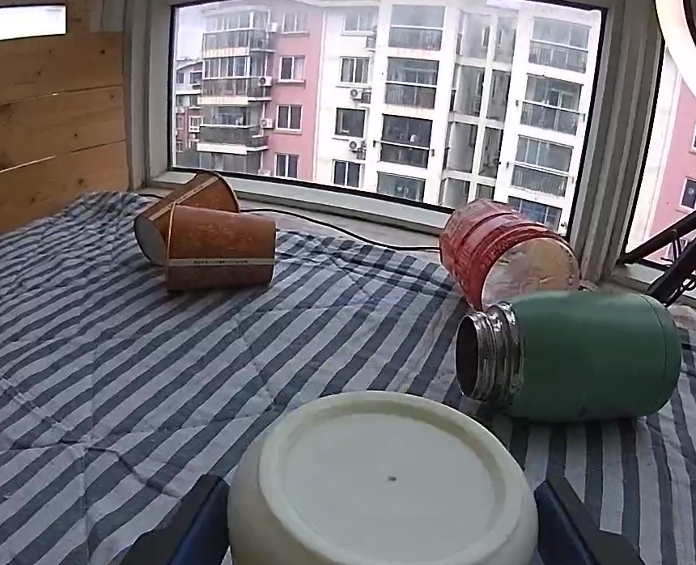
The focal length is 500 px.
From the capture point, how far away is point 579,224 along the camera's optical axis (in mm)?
525

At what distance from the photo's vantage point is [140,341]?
32.6cm

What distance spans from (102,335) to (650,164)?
0.567m

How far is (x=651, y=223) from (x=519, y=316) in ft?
1.221

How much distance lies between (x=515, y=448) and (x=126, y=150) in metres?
0.742

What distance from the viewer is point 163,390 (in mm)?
276

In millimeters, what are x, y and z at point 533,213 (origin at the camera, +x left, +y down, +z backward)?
(-229, -91, -591)

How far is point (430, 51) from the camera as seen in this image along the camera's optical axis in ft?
1.894

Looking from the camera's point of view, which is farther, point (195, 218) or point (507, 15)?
point (507, 15)

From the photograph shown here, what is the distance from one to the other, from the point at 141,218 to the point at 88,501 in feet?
0.974

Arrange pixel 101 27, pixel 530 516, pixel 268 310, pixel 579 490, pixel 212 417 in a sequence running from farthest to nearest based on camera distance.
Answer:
pixel 101 27
pixel 268 310
pixel 212 417
pixel 579 490
pixel 530 516

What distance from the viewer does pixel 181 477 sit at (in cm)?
21.3

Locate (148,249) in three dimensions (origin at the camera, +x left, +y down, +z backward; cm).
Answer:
(18.9, -3.5, -45.0)

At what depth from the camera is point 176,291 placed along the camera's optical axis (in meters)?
0.401

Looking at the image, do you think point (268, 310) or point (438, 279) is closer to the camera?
point (268, 310)

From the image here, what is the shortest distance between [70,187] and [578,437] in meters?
0.721

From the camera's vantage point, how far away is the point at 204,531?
91mm

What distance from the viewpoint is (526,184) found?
584 mm

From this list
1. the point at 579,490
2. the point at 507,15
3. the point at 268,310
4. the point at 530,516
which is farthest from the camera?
the point at 507,15

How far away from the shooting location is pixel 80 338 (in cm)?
32.3

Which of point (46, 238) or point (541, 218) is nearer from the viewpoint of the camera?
point (46, 238)

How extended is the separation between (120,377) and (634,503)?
0.992 ft

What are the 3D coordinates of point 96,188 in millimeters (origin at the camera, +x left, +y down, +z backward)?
(391, -157, -704)
